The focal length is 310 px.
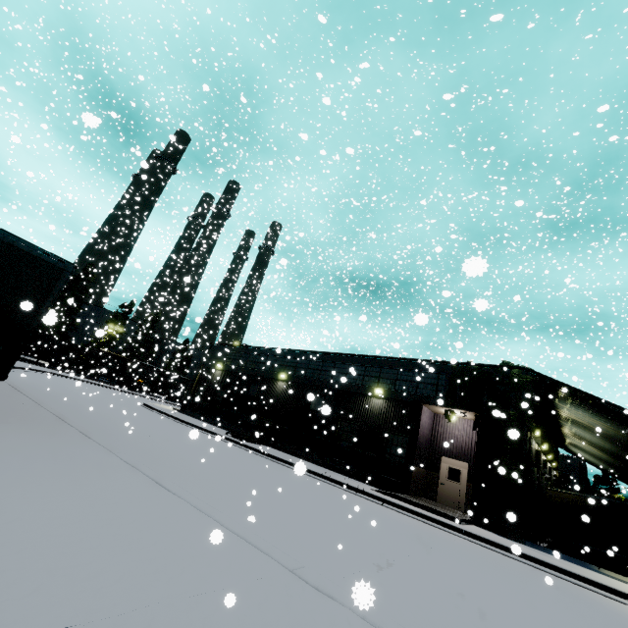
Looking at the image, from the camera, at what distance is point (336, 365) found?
24000 mm

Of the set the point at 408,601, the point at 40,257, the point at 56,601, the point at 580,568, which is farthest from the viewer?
the point at 580,568

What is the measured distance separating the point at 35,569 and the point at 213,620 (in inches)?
59.9

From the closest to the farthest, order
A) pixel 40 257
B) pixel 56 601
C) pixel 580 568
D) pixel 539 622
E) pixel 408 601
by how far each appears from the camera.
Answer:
pixel 56 601 → pixel 408 601 → pixel 539 622 → pixel 40 257 → pixel 580 568

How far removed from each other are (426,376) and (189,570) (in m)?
18.2

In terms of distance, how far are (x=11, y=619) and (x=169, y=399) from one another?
68.7 meters

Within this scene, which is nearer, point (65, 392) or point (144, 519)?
point (144, 519)

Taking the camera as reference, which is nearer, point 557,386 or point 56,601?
point 56,601

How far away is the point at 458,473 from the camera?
58.9ft

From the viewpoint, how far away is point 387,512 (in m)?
12.6

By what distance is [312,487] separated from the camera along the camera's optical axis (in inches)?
520

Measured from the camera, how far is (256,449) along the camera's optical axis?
19.4 metres

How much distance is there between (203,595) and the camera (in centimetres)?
296

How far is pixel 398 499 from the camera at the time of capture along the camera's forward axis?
603 inches

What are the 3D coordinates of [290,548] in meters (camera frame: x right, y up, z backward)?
(-0.41, -4.19, -5.62)

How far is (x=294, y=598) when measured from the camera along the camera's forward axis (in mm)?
3387

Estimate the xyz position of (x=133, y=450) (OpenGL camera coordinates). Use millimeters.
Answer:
(-5492, -4175, -9578)

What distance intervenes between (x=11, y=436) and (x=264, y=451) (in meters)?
14.5

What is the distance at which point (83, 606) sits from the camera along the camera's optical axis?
236 centimetres

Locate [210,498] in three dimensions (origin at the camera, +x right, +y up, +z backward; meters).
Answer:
(-2.33, -4.17, -7.08)

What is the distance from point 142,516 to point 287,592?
222cm

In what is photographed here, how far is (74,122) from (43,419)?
8806 millimetres

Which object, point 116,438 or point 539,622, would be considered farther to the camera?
point 116,438
